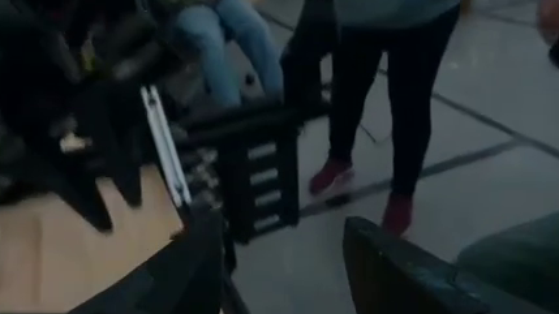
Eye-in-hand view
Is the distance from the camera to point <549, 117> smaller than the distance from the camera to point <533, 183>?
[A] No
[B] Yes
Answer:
A
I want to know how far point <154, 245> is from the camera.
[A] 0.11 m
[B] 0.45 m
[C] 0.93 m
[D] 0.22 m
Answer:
B
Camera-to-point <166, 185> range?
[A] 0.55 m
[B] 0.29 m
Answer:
A
